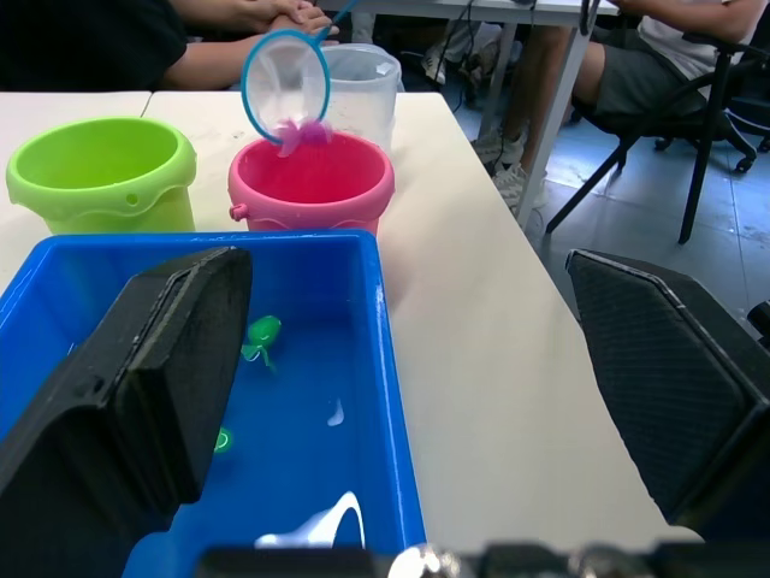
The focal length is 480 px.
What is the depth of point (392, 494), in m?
0.168
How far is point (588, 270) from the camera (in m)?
0.091
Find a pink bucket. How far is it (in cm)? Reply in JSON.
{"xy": [335, 186], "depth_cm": 34.8}
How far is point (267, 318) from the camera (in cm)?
28.8
